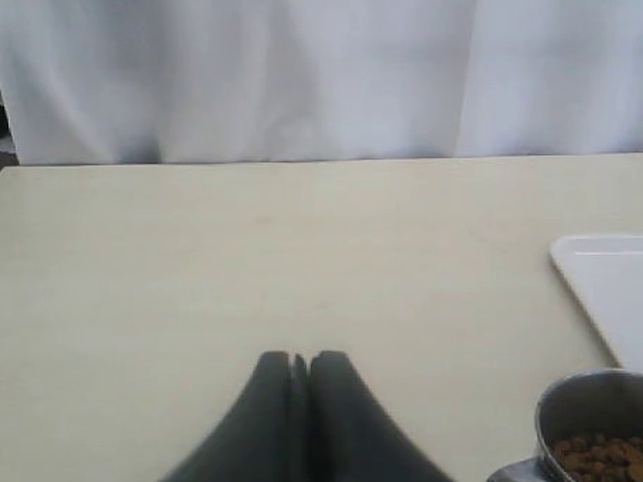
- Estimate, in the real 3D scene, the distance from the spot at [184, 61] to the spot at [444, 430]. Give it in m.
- roughly 0.397 meters
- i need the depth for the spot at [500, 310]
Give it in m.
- roughly 0.463 meters
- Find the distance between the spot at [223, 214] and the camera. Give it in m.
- roughly 0.575 meters
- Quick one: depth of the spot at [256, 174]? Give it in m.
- roughly 0.643 meters
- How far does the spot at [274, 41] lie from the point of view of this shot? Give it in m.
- roughly 0.604 meters
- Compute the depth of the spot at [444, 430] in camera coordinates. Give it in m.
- roughly 0.369 meters
